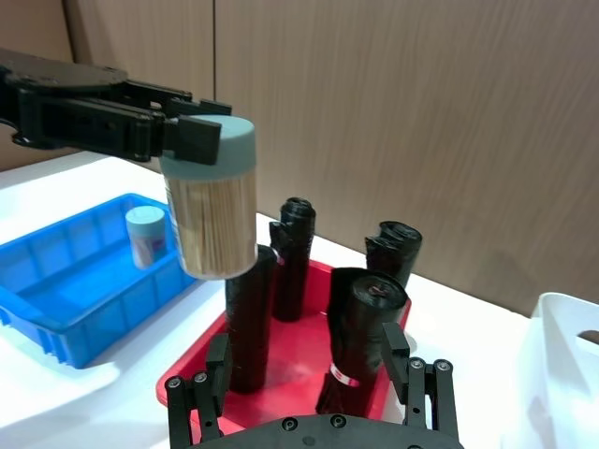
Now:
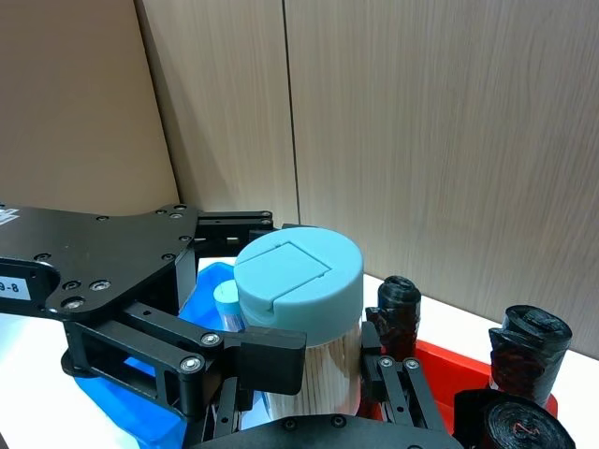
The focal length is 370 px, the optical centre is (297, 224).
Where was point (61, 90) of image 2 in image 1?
out of view
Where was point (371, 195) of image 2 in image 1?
[283, 143]
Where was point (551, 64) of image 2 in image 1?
[433, 36]
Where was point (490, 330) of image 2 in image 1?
[367, 238]
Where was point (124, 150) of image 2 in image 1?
hidden
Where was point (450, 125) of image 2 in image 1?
[355, 82]
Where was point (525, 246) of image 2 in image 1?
[405, 192]
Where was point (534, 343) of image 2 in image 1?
[396, 245]
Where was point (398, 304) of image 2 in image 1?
[297, 218]
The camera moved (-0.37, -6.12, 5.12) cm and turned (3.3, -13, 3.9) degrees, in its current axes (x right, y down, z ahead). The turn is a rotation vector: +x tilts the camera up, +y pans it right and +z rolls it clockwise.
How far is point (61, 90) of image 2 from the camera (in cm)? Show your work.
Match in image 1: out of view, so can't triangulate
Depth by eye ≈ 66.5 cm
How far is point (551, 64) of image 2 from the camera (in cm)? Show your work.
Match in image 1: (433, 36)
Lens distortion: small
Corrected for the turn = (433, 36) rotated by (-3.3, 13, -3.9) degrees = (518, 30)
Parallax in y = 30 − 64 = -34 px
Pixels from centre = 30 − 224 = -194 px
Depth = (focal length × move down − pixels from centre × move ahead) ÷ parallax = (370 × (-6.12) − (-194) × 5.12) ÷ (-34) = (-2264.4 − (-993.28)) ÷ (-34) = -1271.12 ÷ (-34) = 37.4 cm
